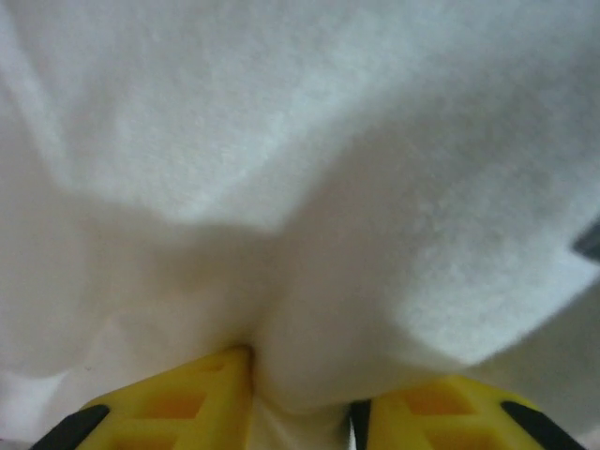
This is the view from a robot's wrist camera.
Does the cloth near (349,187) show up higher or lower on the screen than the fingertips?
Higher

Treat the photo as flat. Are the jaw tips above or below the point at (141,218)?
Below

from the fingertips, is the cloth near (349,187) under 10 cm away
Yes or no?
Yes

